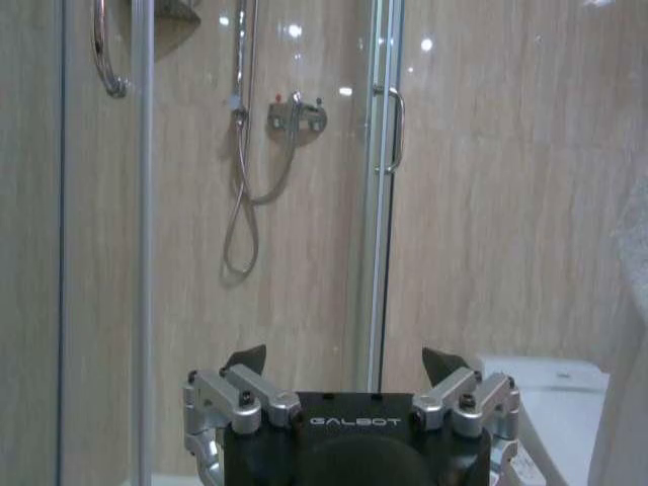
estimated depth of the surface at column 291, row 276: 1229 mm.
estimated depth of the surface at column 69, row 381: 425 mm.
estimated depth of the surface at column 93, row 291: 1008 mm.
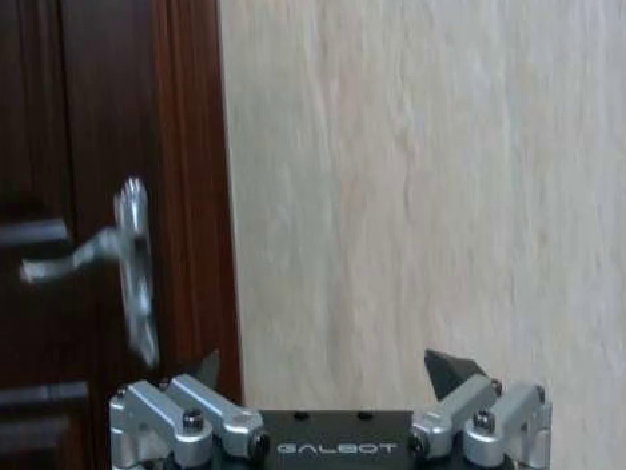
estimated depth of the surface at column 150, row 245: 474 mm.
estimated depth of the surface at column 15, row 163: 473 mm.
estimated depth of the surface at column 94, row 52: 466 mm.
